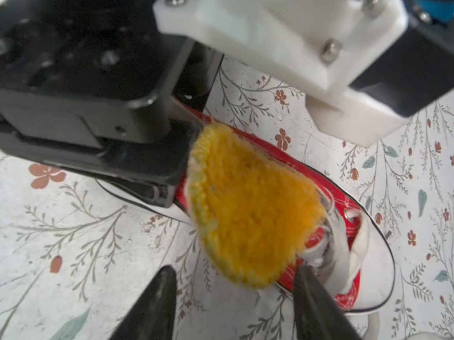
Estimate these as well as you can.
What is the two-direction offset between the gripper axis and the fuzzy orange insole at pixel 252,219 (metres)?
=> right 0.004, up 0.024
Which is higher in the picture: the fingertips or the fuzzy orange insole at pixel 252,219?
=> the fuzzy orange insole at pixel 252,219
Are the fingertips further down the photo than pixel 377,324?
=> no
